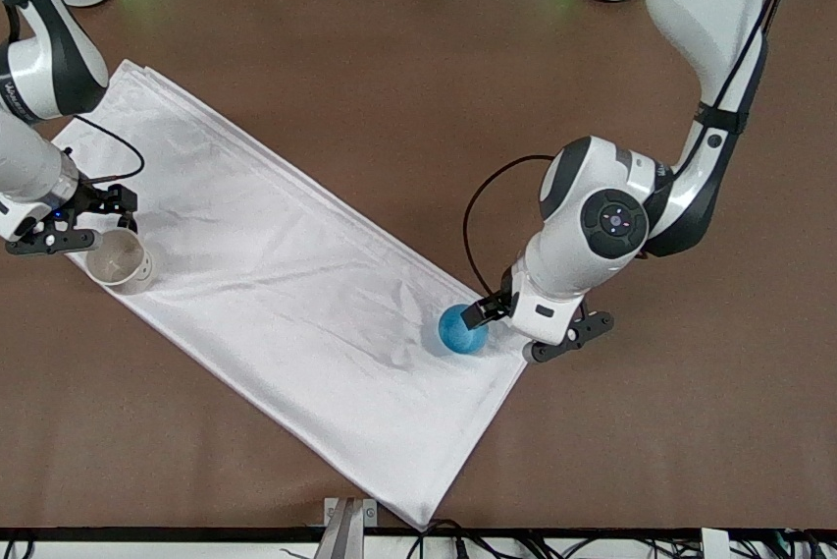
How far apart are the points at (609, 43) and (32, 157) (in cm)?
101.7
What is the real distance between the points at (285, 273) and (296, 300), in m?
0.05
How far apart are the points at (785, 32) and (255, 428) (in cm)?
120.7
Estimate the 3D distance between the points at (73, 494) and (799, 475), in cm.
108.3
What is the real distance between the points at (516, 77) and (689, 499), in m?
0.74
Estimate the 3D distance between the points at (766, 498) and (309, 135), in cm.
90.7
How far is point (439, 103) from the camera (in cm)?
118.3
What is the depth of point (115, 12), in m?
1.26
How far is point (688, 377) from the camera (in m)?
1.01
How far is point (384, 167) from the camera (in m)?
1.14
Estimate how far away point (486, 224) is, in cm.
110.4
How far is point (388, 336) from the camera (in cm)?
103.9
